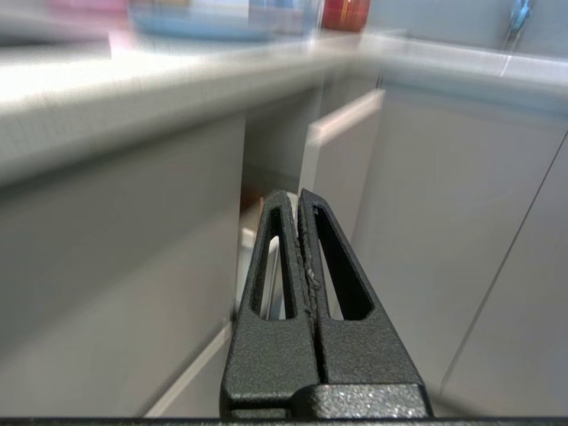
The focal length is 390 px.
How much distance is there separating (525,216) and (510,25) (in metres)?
0.608

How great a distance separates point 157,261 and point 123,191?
104mm

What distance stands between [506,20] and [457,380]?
0.955 metres

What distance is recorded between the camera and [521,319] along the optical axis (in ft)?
2.610

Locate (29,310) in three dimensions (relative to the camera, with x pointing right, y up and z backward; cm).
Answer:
(-19.2, -7.4, -27.3)

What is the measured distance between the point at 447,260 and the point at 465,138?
0.256 meters

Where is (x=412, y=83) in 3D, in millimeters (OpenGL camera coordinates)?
(232, 236, -711)

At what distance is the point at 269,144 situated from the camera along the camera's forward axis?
806mm

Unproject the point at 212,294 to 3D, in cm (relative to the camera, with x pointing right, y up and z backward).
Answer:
(-10.6, -11.8, -54.6)

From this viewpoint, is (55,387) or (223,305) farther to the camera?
(223,305)

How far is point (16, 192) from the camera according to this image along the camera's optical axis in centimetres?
23.7

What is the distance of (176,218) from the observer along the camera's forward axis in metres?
0.405

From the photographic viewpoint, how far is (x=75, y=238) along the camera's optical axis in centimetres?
29.1

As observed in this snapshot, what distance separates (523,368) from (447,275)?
0.260m

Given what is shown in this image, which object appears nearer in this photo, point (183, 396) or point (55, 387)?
point (55, 387)

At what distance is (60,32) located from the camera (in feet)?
1.110

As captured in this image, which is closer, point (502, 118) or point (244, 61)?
point (244, 61)

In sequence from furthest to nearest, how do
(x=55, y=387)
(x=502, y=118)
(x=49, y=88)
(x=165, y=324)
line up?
(x=502, y=118), (x=165, y=324), (x=55, y=387), (x=49, y=88)

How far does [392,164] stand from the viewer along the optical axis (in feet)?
2.567

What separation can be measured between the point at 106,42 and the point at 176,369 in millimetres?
415

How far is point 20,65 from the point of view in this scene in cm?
23.3

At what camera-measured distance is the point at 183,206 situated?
0.409 m

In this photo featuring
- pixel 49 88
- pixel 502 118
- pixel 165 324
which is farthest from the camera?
pixel 502 118
